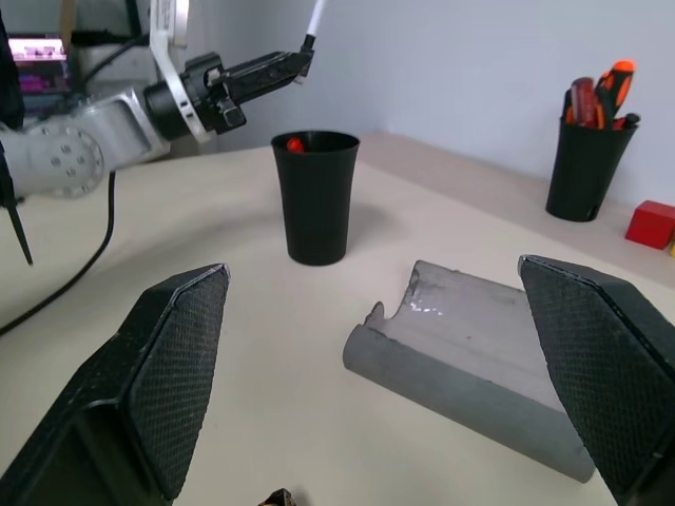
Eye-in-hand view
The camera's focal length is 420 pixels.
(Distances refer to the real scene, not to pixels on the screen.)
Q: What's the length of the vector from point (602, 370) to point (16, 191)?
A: Looks like 14.4 in.
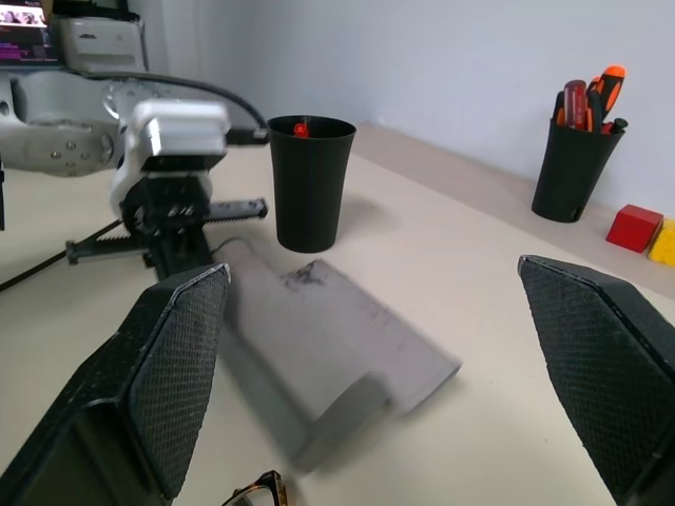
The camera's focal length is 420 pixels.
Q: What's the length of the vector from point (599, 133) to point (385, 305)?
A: Looks like 13.9 in.
